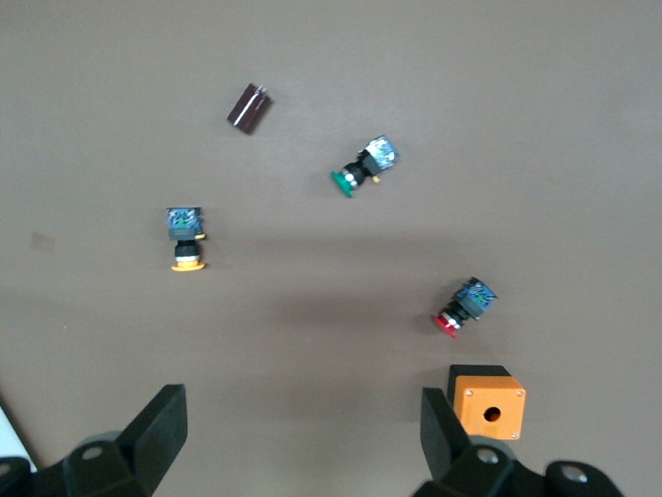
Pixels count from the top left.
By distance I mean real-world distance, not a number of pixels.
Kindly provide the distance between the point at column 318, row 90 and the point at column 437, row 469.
Approximately 44.3 cm.
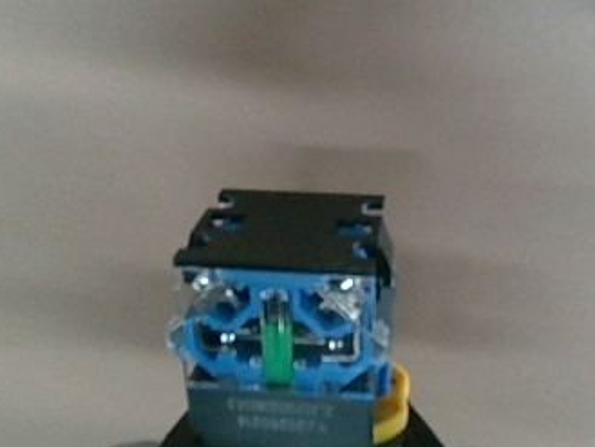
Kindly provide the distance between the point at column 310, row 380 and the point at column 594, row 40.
Approximately 11.9 cm.
